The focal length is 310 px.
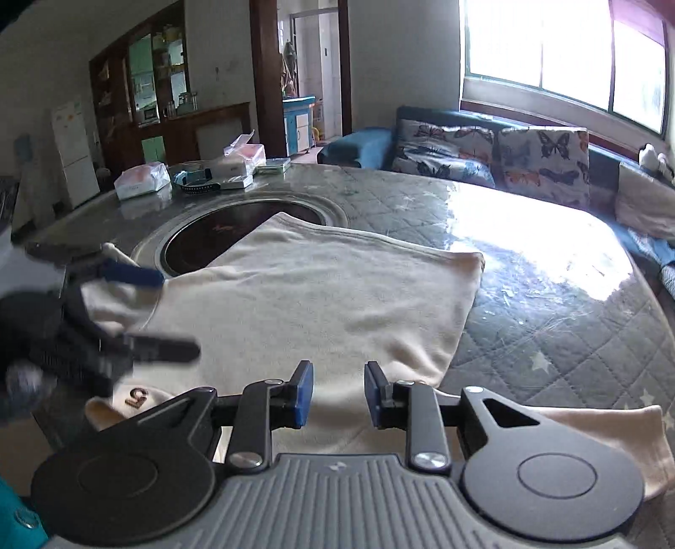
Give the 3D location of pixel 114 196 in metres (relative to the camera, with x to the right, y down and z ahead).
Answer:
(-0.605, -0.263, 0.667)

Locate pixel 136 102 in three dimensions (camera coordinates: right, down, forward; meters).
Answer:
(-2.815, -2.665, 3.106)

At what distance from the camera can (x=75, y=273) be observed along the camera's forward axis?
165 millimetres

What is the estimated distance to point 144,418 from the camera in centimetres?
6.4

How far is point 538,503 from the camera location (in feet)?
0.118

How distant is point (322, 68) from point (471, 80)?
2.472m

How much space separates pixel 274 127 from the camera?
2.440m

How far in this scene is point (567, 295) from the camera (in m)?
0.286

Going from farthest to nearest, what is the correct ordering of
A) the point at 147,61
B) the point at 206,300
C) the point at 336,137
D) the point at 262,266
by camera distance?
1. the point at 336,137
2. the point at 147,61
3. the point at 262,266
4. the point at 206,300

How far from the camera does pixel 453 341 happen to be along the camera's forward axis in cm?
23.4

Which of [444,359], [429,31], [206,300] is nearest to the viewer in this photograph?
[444,359]

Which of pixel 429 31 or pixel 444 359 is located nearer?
pixel 444 359

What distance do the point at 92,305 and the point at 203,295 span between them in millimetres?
155

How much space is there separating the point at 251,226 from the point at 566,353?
42.8cm

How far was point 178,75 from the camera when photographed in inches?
94.62

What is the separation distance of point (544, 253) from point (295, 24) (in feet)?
14.756

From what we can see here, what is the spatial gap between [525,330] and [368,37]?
2277 millimetres

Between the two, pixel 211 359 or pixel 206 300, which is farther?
pixel 206 300

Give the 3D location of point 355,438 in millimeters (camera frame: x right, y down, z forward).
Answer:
(11, 88, 177)

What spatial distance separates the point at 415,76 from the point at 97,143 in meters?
4.216

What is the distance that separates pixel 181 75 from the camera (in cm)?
239.3

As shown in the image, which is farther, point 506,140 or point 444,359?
point 506,140

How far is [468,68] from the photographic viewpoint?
2.016 meters
